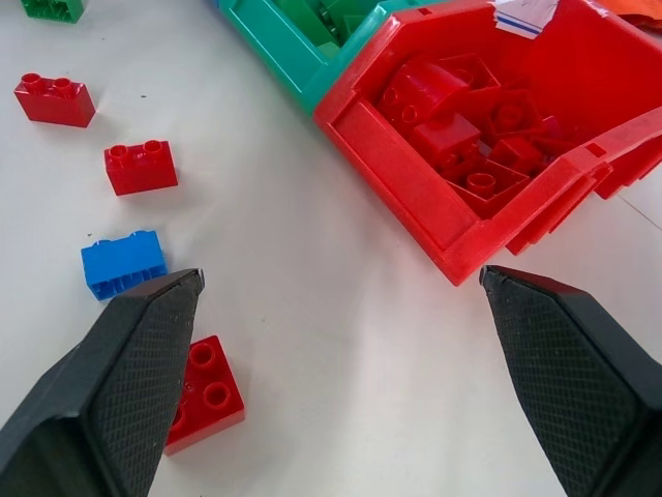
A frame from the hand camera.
At what distance from the camera does the spot at [456, 233] appear?
A. 18.3 centimeters B. 40.0 centimeters
=> A
Compute the depth of the larger red block at [208, 393] in camera coordinates.
A. 14.8 centimeters B. 3.5 centimeters C. 5.7 centimeters D. 9.2 centimeters
=> A
distance camera the spot at [432, 111]
A. 20.8 centimeters B. 12.0 centimeters
=> A
Judge whether the spot at [272, 254] lies more than 10 centimeters away from the camera.
A. No B. Yes
=> B
